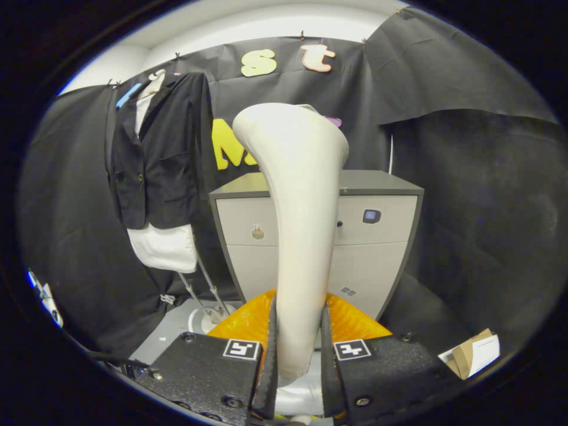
- What's the camera's distance to the grey drawer cabinet at <380, 236> in inches?
- ~17.0 inches
- Is the point at <185, 278> more in the foreground than the black jacket at <161, 160>? Write 1 for yes and 0 for no.
- 0
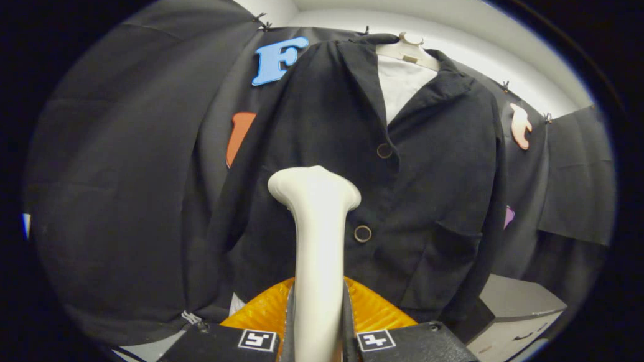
- What's the camera's distance to the point at <437, 222> in inches?
- ~9.0 inches
- Is the point at <213, 119> more in the foreground than the steamer at <317, 246>? Write 1 for yes and 0 for no.
- 0
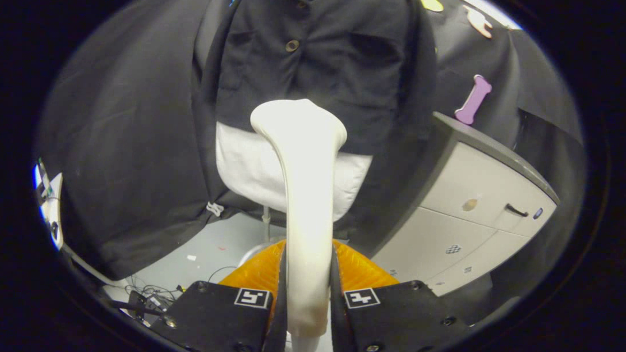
- What's the camera's distance to the point at <179, 218> in inches?
- ~42.6 inches
- Is the black buttoned jacket at <324, 50> more in the foreground than the white mannequin torso at <252, 174>? Write 1 for yes and 0 for no.
- 1
